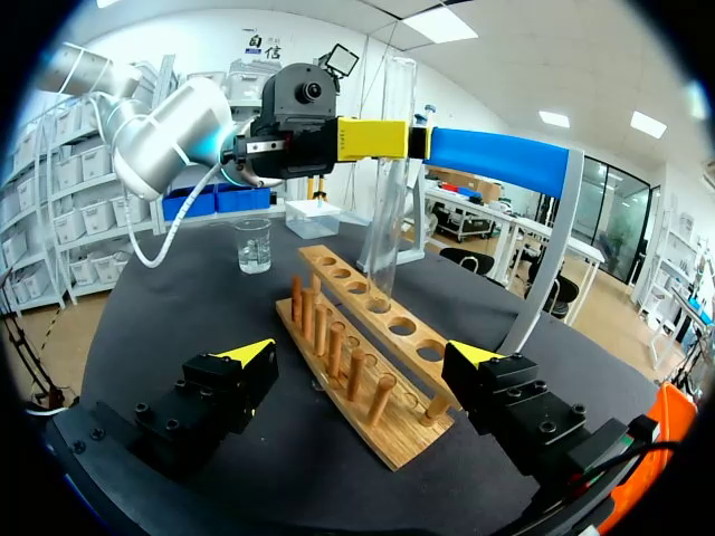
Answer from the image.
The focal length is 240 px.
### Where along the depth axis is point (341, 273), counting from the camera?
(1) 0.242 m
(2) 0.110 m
(1)

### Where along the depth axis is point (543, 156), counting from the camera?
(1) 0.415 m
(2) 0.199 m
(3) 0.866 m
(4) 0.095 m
(2)

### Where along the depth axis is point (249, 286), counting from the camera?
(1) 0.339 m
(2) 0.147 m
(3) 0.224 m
(1)

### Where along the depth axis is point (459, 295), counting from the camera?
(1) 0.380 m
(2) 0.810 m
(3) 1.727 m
(1)

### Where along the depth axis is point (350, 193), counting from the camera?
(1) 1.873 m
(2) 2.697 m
(2)

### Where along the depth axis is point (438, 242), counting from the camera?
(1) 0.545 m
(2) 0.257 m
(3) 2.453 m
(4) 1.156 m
(3)

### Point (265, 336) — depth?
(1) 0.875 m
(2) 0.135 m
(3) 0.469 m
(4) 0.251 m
(4)

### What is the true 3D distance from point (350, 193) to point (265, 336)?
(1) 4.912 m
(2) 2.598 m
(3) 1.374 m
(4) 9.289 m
(2)

